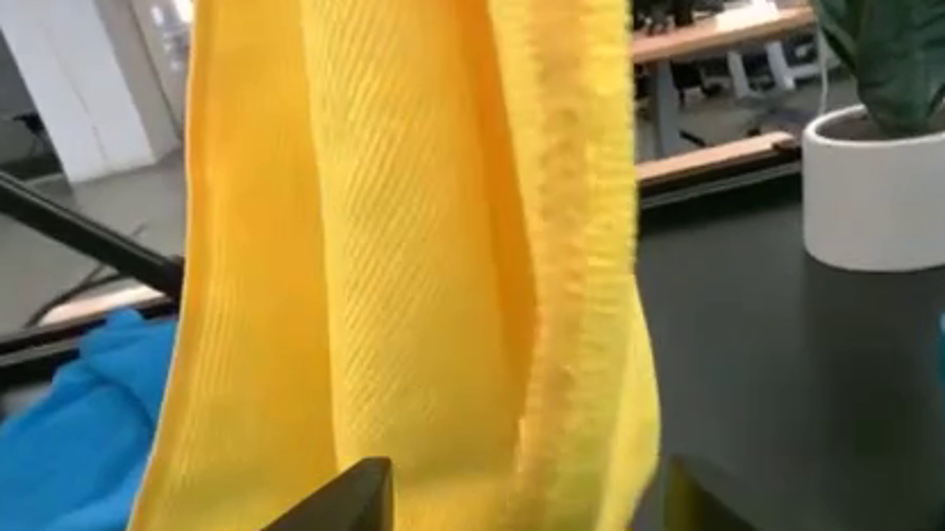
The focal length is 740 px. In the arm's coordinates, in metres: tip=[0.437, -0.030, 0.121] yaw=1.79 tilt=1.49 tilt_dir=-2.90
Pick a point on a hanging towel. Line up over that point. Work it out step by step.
Hanging towel: at (410, 246)
Where the gripper would land: (526, 484)
Offset right in the image ≈ -0.011 m
Offset up in the image ≈ 0.025 m
Image right, in the arm's axes = (cos(yaw), sin(yaw)) = (cos(1.79), sin(1.79)) = (-0.217, 0.976)
Image up, in the arm's axes = (-sin(yaw), cos(yaw)) = (-0.976, -0.217)
Move = offset right × image right + offset up × image up = -0.011 × (-0.217, 0.976) + 0.025 × (-0.976, -0.217) = (-0.022, -0.016) m
New position = tip + move = (0.437, -0.030) + (-0.022, -0.016) = (0.415, -0.046) m
Length of the move = √((-0.022)² + (-0.016)²) = 0.027 m
Lined up already (within 0.02 m)? 0.027 ≥ 0.02, so no
